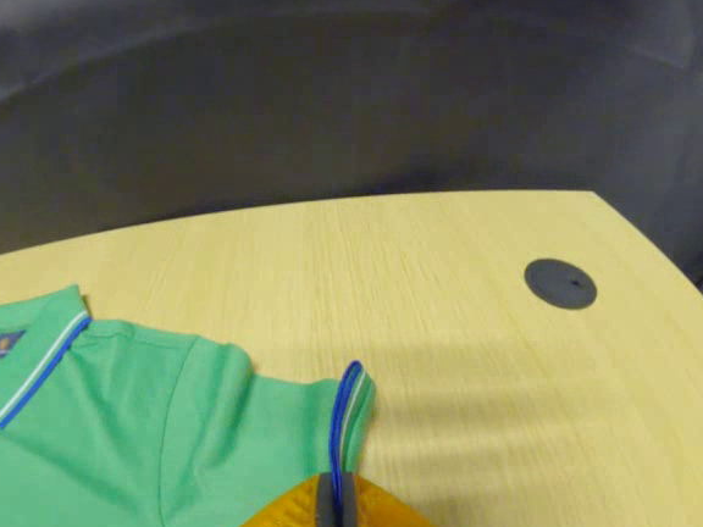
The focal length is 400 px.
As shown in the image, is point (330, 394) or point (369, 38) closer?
point (330, 394)

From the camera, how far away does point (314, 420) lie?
0.547 feet

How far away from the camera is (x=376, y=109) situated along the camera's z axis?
301 mm

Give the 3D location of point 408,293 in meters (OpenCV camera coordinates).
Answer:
(0.035, 0.021, 0.242)

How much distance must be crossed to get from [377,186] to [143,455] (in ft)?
1.005

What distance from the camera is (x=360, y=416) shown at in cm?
16.4

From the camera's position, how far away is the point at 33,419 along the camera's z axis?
0.503 ft

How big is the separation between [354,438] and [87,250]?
30.9 cm

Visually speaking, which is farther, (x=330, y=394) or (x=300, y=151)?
(x=300, y=151)

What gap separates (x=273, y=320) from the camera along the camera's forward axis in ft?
0.736

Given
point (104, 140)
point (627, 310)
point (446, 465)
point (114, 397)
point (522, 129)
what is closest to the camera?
point (446, 465)

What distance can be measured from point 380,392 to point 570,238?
0.229 meters

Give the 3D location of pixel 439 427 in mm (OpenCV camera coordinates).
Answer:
(41, 83, 161)

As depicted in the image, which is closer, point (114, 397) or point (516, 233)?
point (114, 397)

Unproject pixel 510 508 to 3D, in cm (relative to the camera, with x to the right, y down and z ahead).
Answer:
(6.9, 11.2, 12.3)

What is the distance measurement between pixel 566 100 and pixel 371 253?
0.847ft

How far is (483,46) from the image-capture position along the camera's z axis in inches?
10.45

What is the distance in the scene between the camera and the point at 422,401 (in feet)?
0.570

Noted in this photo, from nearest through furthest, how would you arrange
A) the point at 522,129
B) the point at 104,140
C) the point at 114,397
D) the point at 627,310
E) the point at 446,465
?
the point at 446,465 < the point at 114,397 < the point at 627,310 < the point at 104,140 < the point at 522,129

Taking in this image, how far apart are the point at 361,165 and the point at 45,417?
0.324 m

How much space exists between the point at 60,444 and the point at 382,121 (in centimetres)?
34.3

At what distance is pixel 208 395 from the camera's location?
17.8 centimetres

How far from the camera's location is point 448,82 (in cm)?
28.8
